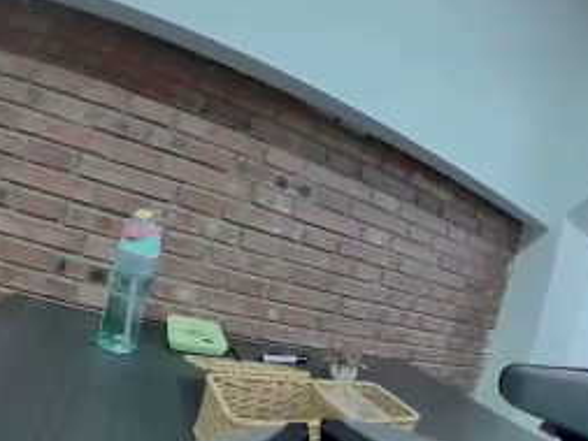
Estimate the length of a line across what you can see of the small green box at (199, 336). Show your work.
True size ≈ 13.1 cm
Edges: (169, 333), (226, 339)
Size in the image = √((226 - 169)² + (339 - 333)²) = 57 px
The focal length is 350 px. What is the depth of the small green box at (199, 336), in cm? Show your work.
Distance from the camera = focal length · true size / size in the image = 350 · 13.1 / 57 = 80.4 cm
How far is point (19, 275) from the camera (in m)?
0.67
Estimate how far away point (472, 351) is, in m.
1.42
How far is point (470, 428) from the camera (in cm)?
72.2
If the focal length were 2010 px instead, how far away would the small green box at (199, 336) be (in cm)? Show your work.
Distance from the camera = focal length · true size / size in the image = 2010 · 13.1 / 57 = 461.9 cm
